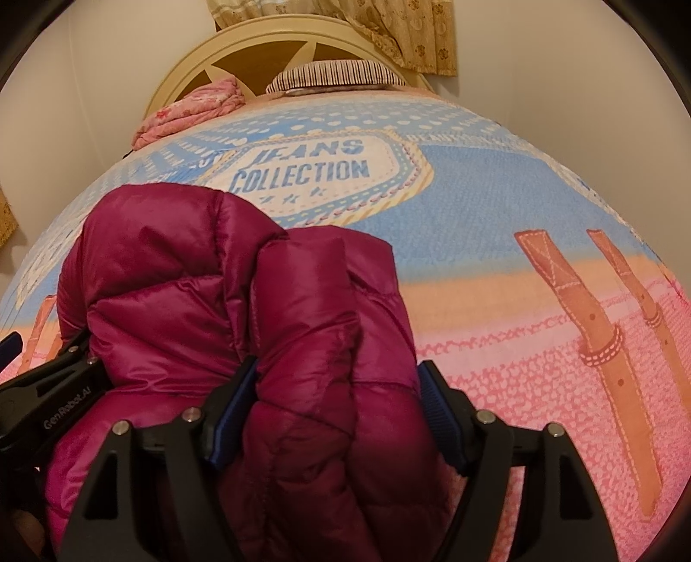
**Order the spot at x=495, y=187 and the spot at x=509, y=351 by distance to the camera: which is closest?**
the spot at x=509, y=351

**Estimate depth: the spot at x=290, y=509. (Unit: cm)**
6.2 cm

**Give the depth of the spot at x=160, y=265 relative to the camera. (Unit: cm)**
10.4 cm

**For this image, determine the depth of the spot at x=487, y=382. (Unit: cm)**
11.6 cm

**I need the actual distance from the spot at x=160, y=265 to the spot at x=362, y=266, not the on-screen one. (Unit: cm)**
9.7 cm

